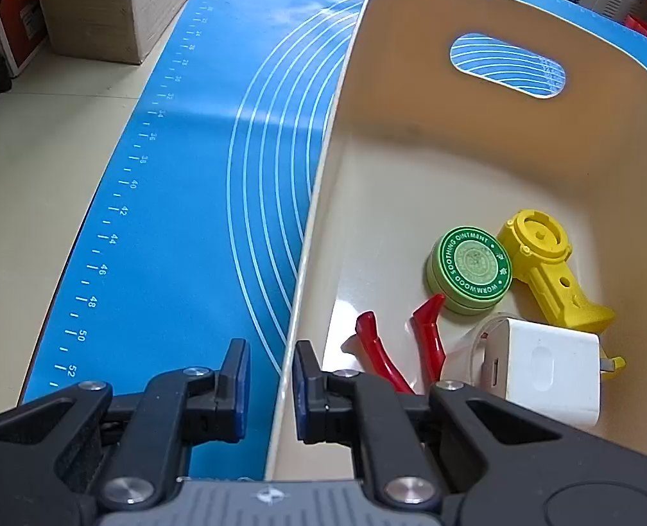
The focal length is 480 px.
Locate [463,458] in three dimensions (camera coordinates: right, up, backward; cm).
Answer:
(2.4, -3.3, -7.4)

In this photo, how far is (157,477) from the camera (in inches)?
2.41

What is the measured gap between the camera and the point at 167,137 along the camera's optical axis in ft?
0.96

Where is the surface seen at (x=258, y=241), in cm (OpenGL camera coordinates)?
(-3.6, 1.2, -26.8)

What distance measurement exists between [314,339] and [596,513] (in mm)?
192

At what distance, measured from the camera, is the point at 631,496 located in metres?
0.05

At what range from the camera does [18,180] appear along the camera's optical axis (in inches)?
30.09

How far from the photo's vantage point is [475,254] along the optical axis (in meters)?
0.26

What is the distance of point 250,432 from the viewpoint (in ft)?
0.71

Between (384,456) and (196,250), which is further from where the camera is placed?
(196,250)

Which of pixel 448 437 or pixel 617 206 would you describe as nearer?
pixel 448 437

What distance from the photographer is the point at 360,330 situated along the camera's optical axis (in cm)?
24.1

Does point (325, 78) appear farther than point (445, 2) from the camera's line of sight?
Yes

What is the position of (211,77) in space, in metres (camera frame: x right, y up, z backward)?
(-0.081, 0.136, -0.326)

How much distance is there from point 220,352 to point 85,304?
0.08 meters

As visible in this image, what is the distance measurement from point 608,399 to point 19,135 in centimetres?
103.6

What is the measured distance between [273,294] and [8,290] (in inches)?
25.13

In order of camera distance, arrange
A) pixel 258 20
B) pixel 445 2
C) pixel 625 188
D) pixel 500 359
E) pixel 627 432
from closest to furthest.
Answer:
pixel 500 359 < pixel 627 432 < pixel 445 2 < pixel 625 188 < pixel 258 20

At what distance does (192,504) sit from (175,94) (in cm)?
31.1

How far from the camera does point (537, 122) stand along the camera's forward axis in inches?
11.66

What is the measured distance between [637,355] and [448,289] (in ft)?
0.41

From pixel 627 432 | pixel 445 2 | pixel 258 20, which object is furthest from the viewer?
pixel 258 20

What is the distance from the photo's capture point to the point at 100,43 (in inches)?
35.72
